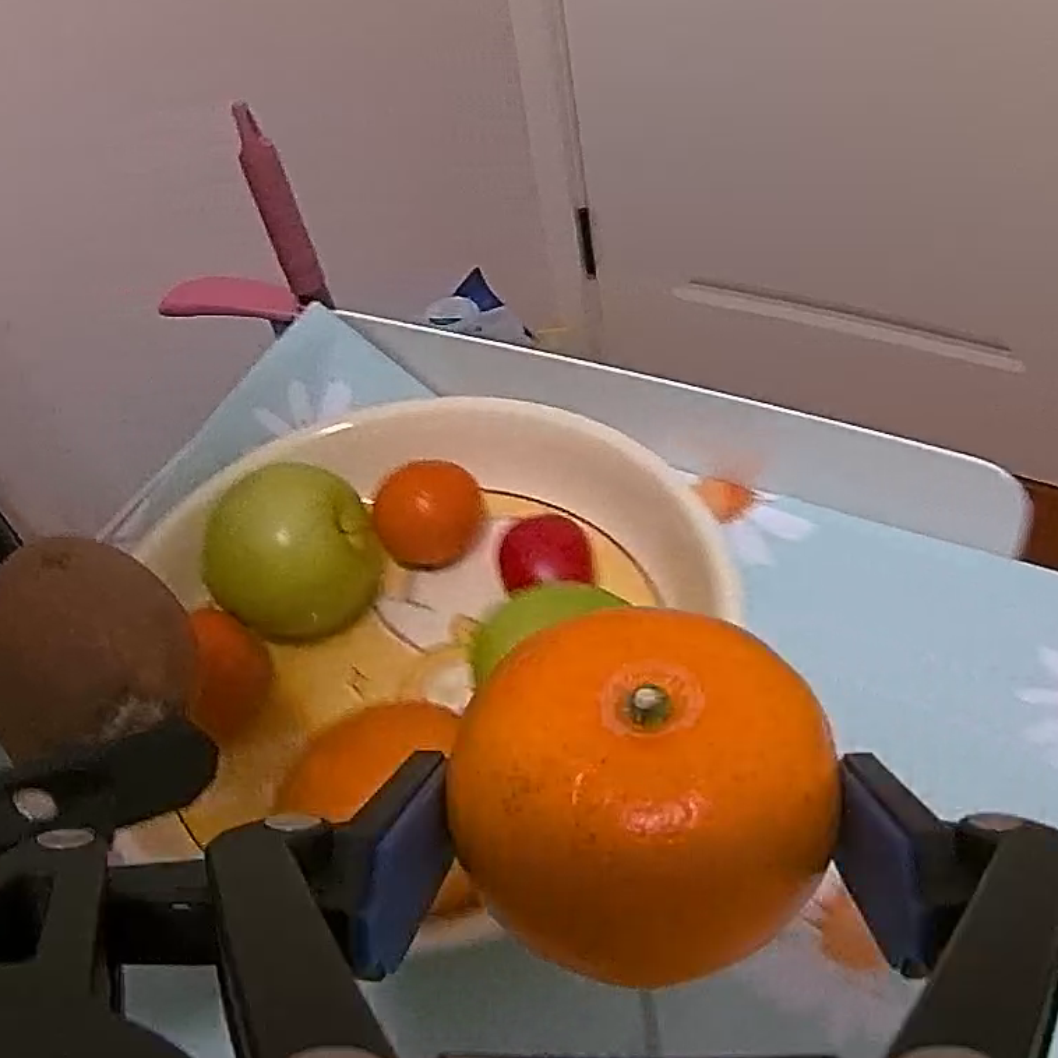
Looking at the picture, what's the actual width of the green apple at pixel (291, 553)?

57 millimeters

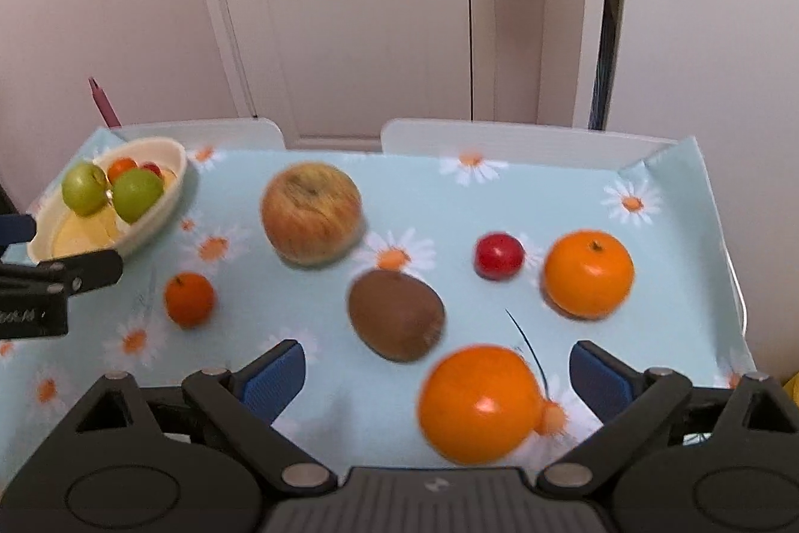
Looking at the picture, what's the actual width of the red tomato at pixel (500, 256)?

33 millimeters

